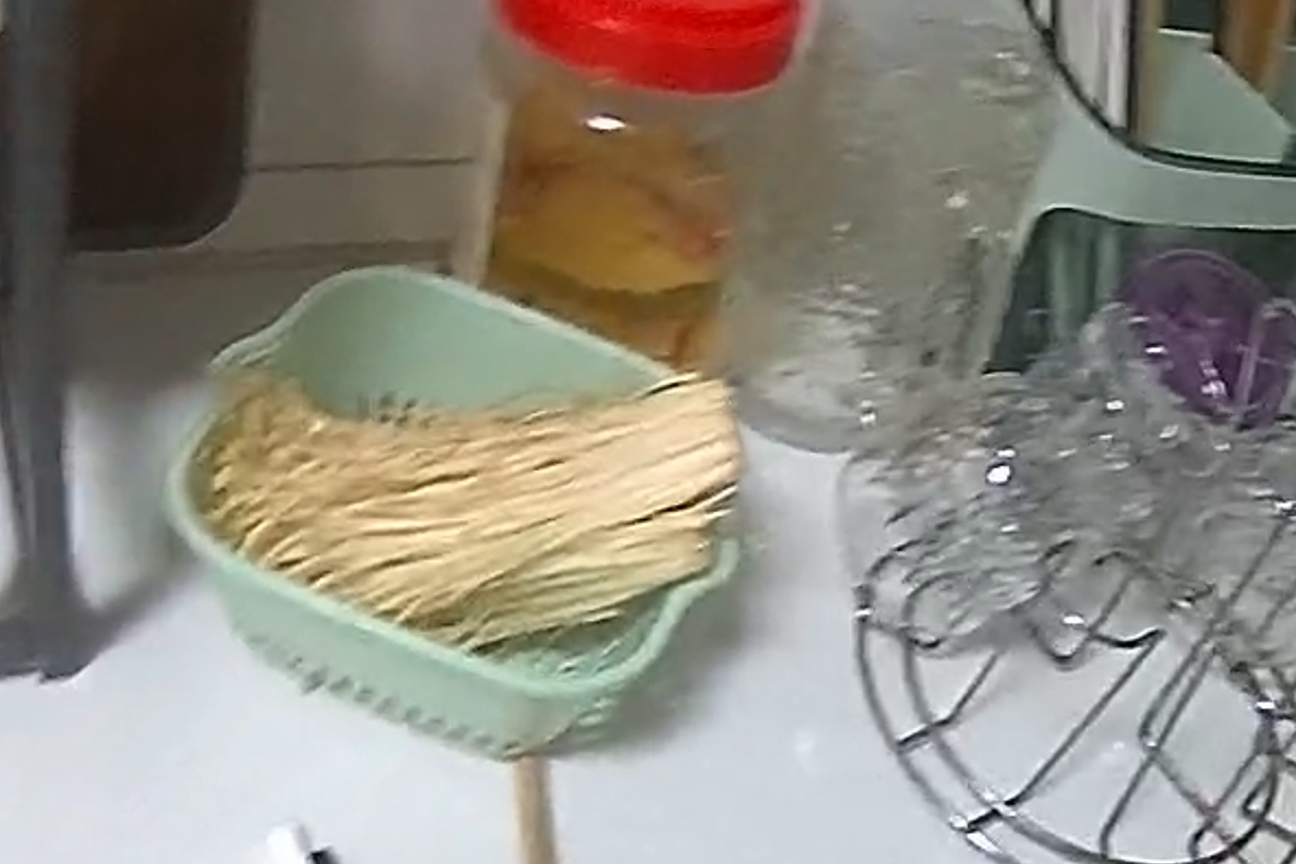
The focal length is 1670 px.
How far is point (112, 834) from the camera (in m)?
0.42
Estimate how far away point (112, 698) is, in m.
0.45
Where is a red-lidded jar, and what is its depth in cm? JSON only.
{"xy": [649, 18], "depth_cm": 43.4}
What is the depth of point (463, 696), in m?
0.42
